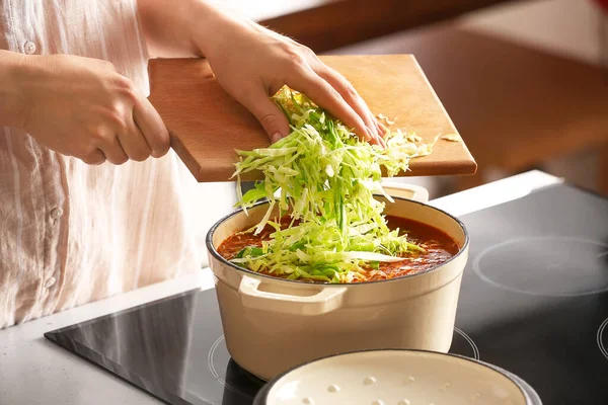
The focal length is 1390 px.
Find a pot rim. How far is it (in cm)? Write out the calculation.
Location: (334, 284)
Endpoints: (209, 251), (468, 243)
Size in the image = √((468 - 209)² + (251 - 243)²) = 259 px
True size ≈ 22.2 cm
Depth = focal length · true size / size in the image = 1390 · 22.2 / 259 = 119.1 cm
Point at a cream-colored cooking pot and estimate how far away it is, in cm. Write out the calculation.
Location: (336, 309)
Endpoints: (223, 317), (460, 280)
Size in the image = √((460 - 223)² + (317 - 280)²) = 240 px
True size ≈ 19.5 cm
Depth = focal length · true size / size in the image = 1390 · 19.5 / 240 = 112.9 cm
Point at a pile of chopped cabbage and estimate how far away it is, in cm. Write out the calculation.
Location: (324, 198)
Endpoints: (324, 111), (324, 281)
Size in the image = 281 - 111 = 170 px
True size ≈ 14.7 cm
Depth = focal length · true size / size in the image = 1390 · 14.7 / 170 = 120.2 cm
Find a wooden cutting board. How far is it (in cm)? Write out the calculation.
Location: (236, 128)
Endpoints: (157, 109), (449, 118)
Size in the image = √((449 - 157)² + (118 - 109)²) = 292 px
True size ≈ 27.5 cm
Depth = focal length · true size / size in the image = 1390 · 27.5 / 292 = 130.9 cm
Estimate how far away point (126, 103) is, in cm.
123.3
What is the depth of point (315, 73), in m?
1.30
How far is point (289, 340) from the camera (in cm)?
112.8
